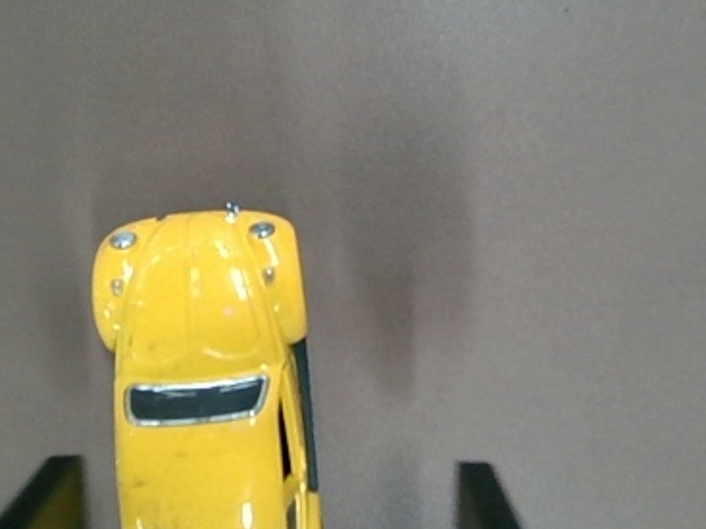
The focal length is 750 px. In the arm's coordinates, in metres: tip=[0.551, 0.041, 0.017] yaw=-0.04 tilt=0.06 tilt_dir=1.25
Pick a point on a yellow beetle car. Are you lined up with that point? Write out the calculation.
Yellow beetle car: at (195, 289)
Going straight down, the gripper lands at: (277, 485)
Error right in the picture: about -0.015 m
Error up in the picture: about 0.045 m
Picture right, in the arm's axes = (cos(yaw), sin(yaw)) = (cos(-0.04), sin(-0.04)) = (0.999, -0.040)
Picture up, in the arm's axes = (-sin(yaw), cos(yaw)) = (0.040, 0.999)
Move = error right * picture right + error up * picture up = -0.015 * (0.999, -0.040) + 0.045 * (0.040, 0.999) = (-0.013, 0.046) m
New position = tip + move = (0.551, 0.041) + (-0.013, 0.046) = (0.538, 0.087) m
Length of the move = sqrt((-0.013)^2 + 0.046^2) = 0.048 m
Lined up (within 0.02 m)? 0.048 >= 0.02, so no
